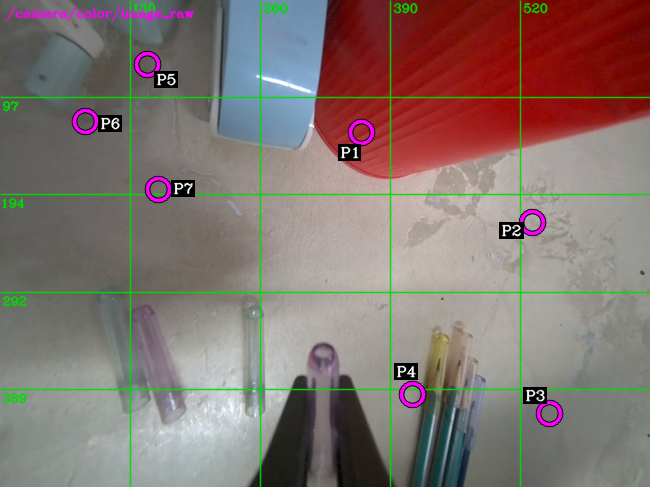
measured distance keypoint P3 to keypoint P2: 16.3 cm
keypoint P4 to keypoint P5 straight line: 22.2 cm
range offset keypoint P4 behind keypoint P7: 6.3 cm
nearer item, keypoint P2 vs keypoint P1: Keypoint P1
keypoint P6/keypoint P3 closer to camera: Keypoint P6
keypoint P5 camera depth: 11.4 cm
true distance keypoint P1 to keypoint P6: 11.2 cm
